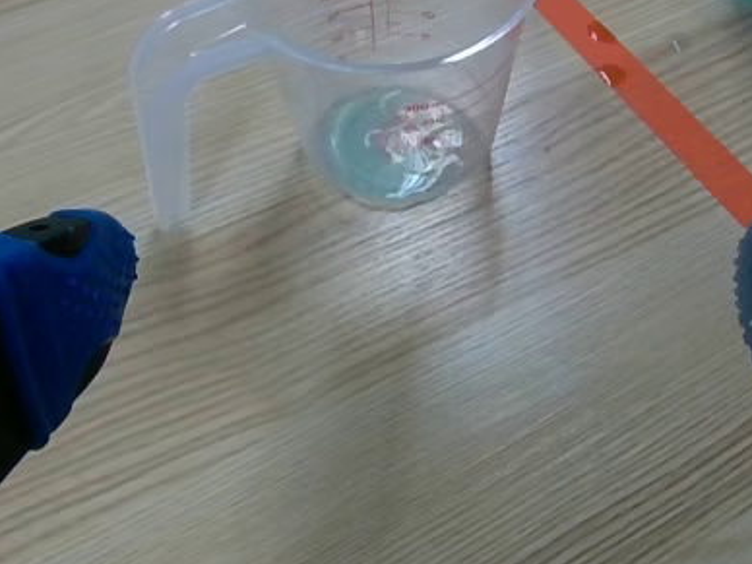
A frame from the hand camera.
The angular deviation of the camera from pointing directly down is 28 deg.
